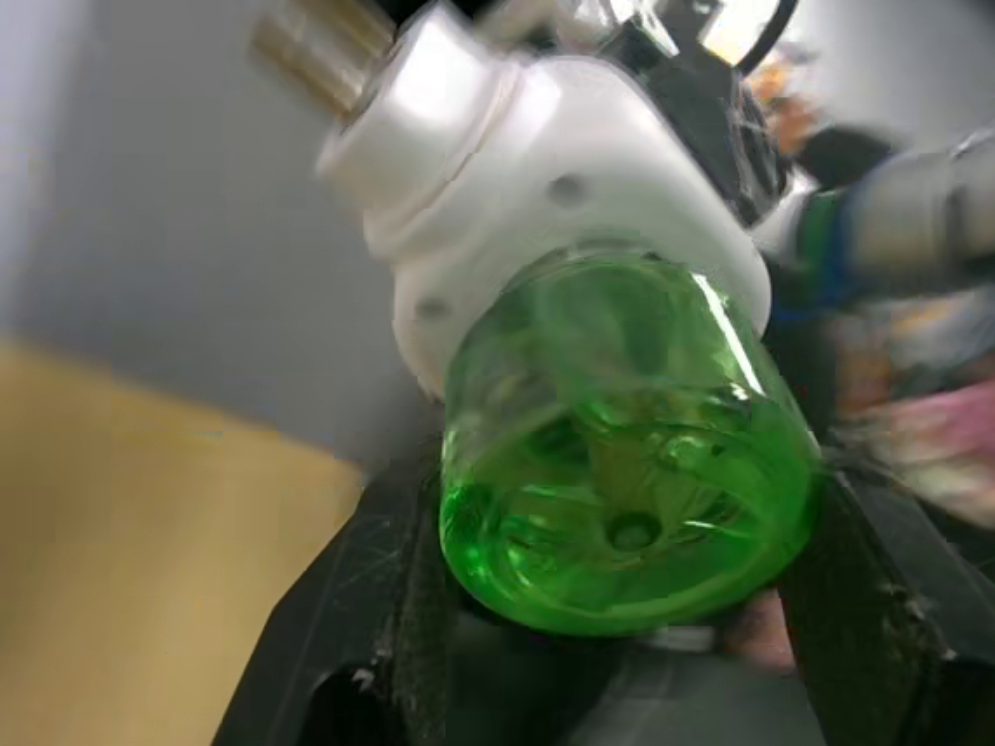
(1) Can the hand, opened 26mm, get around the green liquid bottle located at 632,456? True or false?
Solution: False.
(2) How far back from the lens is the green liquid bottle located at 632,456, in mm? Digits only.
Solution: 71
